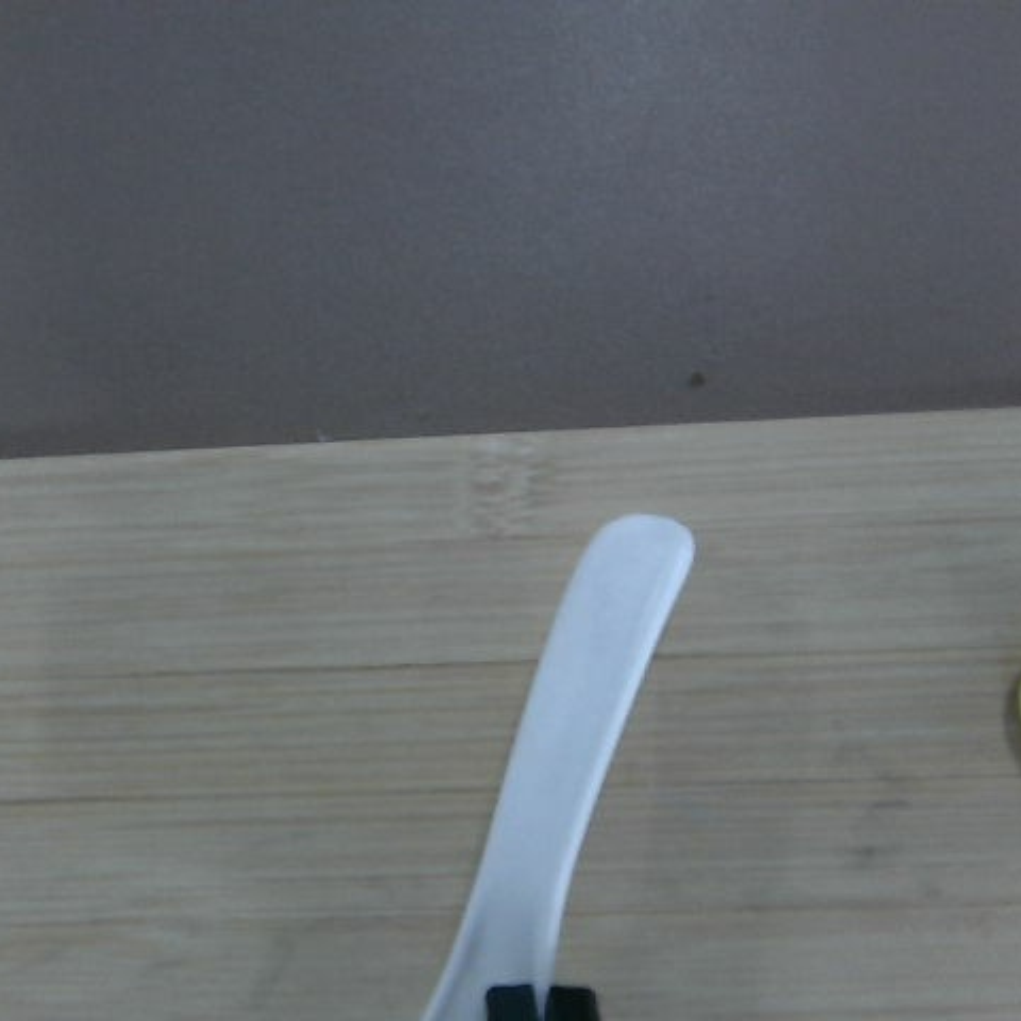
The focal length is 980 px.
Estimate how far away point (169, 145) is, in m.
0.204
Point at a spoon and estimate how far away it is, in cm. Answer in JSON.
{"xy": [634, 562], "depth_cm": 17.8}
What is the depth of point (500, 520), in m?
0.180
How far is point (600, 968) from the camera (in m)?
0.175
